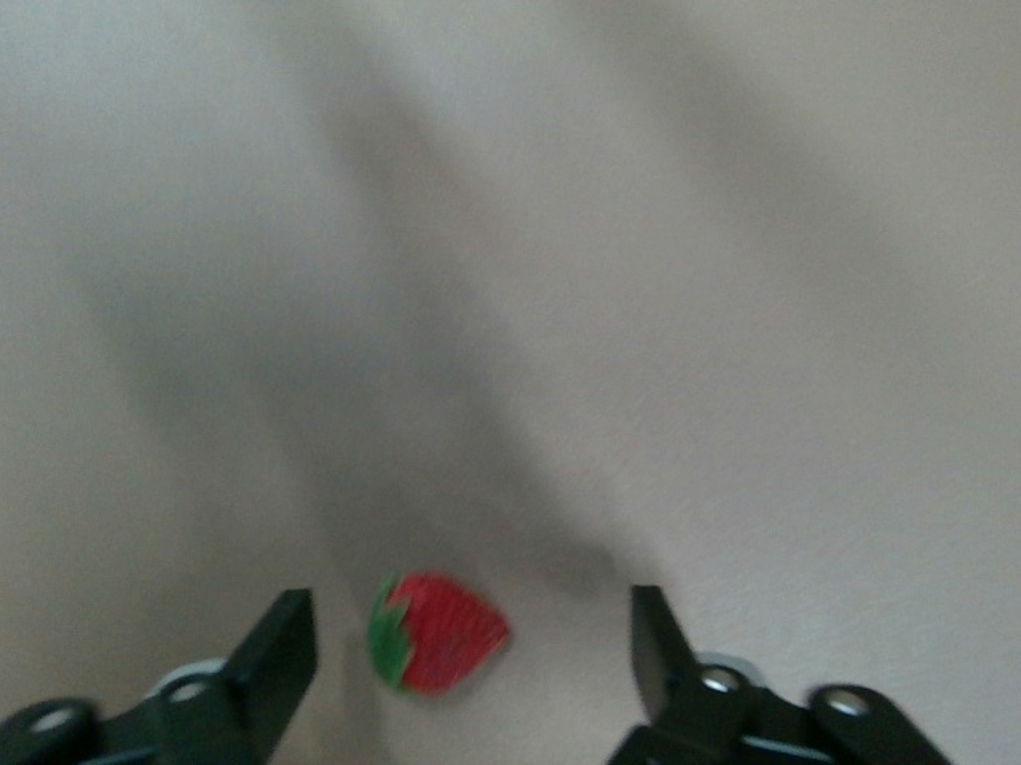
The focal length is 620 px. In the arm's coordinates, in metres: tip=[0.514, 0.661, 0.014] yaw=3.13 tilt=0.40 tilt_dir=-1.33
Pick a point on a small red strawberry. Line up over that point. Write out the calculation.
Small red strawberry: at (434, 630)
Where the gripper would land: (483, 604)
Error right in the image ≈ -0.014 m
Error up in the image ≈ -0.007 m
Image right, in the arm's axes = (cos(yaw), sin(yaw)) = (cos(3.13), sin(3.13)) = (-1.000, 0.012)
Image up, in the arm's axes = (-sin(yaw), cos(yaw)) = (-0.012, -1.000)
Move = error right × image right + error up × image up = -0.014 × (-1.000, 0.012) + (-0.007) × (-0.012, -1.000) = (0.014, 0.007) m
New position = tip + move = (0.514, 0.661) + (0.014, 0.007) = (0.528, 0.668) m
Length of the move = √(0.014² + 0.007²) = 0.016 m
Lined up to begin with (within 0.02 m)? 0.016 < 0.02, so yes
